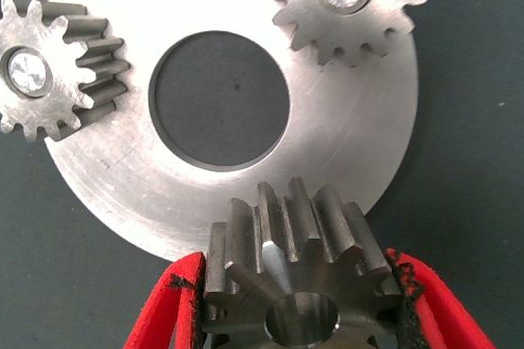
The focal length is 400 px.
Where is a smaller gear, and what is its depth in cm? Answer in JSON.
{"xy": [43, 62], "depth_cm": 11.9}
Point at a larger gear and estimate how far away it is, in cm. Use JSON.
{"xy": [302, 288], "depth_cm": 8.0}
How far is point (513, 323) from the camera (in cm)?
18.0
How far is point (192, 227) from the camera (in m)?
0.17
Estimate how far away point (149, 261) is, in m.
0.18
